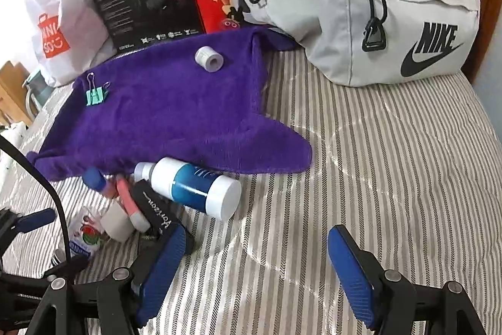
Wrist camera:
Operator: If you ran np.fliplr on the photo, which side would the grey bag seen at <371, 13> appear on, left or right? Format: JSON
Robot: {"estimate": "left"}
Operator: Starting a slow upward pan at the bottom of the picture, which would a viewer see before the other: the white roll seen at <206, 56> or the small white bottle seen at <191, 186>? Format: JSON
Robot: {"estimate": "the small white bottle"}
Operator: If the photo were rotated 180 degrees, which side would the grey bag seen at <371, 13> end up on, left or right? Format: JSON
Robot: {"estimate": "left"}
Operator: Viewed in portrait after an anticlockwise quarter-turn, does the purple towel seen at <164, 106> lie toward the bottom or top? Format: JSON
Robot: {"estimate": "bottom"}
